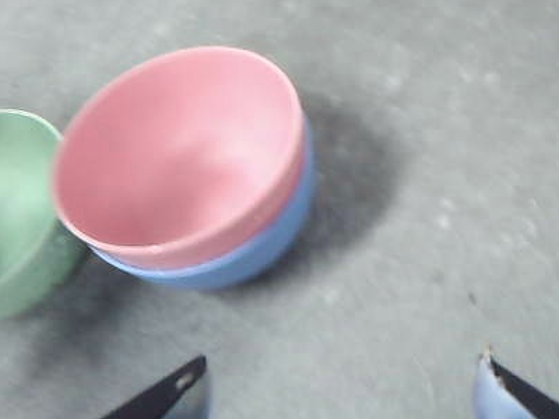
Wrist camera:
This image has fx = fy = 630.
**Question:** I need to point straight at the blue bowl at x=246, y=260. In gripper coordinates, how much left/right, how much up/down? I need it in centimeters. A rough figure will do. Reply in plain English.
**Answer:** It's 5 cm to the left and 5 cm down in the gripper's frame.

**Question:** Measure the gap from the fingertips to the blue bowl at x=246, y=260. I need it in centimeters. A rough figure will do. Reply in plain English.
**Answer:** The blue bowl at x=246, y=260 is 20 cm away.

